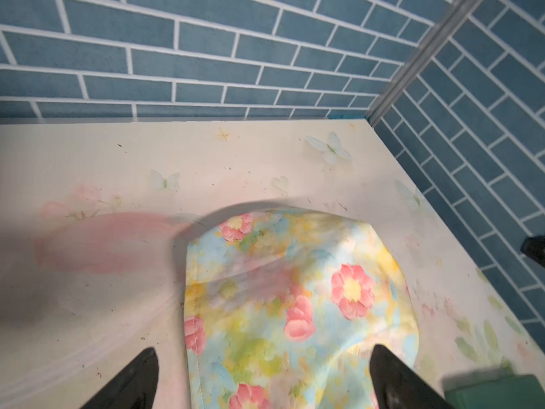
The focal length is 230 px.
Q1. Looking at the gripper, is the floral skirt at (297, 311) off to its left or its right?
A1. right

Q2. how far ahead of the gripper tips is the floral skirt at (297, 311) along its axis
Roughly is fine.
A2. About 4 inches along the axis.

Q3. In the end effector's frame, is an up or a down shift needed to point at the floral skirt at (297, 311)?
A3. It's down in the gripper's frame.

